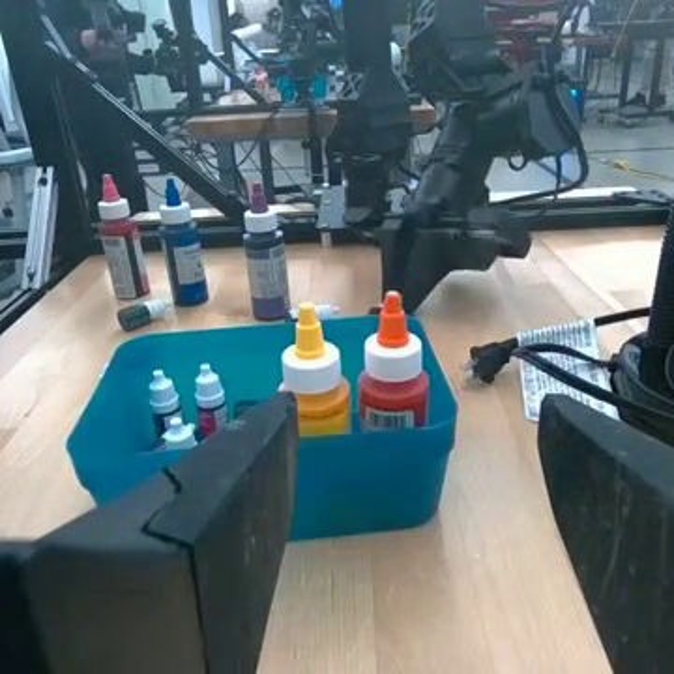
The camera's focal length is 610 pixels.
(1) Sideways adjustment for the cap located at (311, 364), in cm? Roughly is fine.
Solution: Should be 3 centimeters left.
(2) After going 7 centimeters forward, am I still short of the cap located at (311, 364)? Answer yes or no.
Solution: Yes
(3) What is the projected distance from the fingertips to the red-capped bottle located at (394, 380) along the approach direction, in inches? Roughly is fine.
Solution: 6 inches more.
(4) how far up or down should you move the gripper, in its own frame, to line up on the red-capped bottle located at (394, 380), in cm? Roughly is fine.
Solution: You'd move 6 centimeters down.
